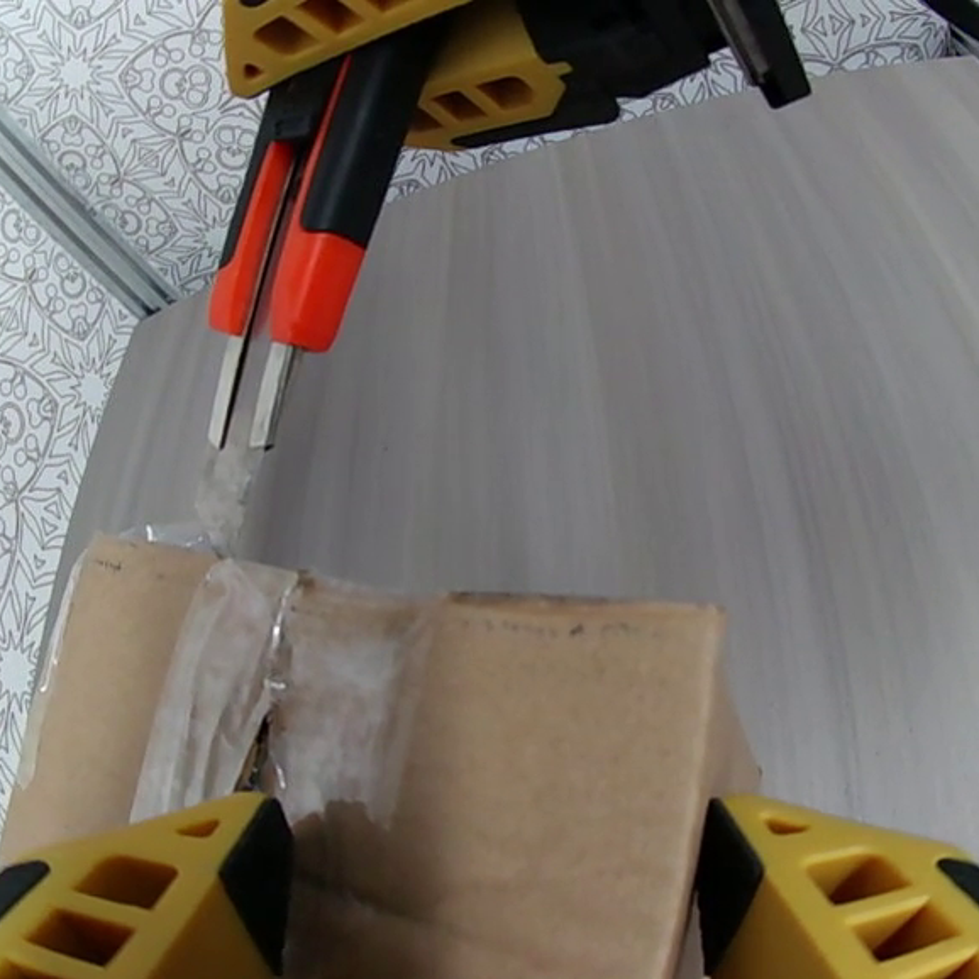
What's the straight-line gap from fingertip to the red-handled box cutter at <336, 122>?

4.5 inches

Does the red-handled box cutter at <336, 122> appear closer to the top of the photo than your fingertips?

yes

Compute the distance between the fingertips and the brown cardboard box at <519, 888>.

0.5 inches

